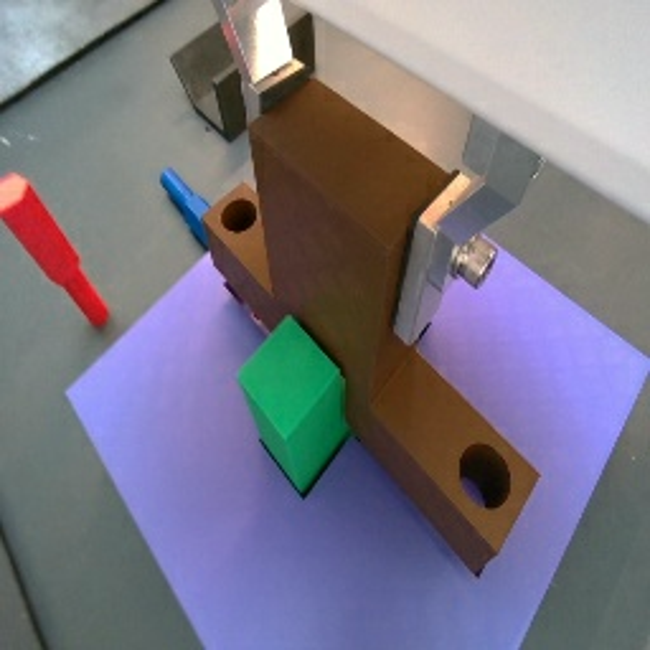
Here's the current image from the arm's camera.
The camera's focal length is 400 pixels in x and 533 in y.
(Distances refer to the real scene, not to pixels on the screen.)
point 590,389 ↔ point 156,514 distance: 8.9 in
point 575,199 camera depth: 13.0 in
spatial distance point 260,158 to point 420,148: 10.5 in
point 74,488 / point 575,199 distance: 16.3 in
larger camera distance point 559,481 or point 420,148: point 420,148
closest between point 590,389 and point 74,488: point 590,389
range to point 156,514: 7.7 in
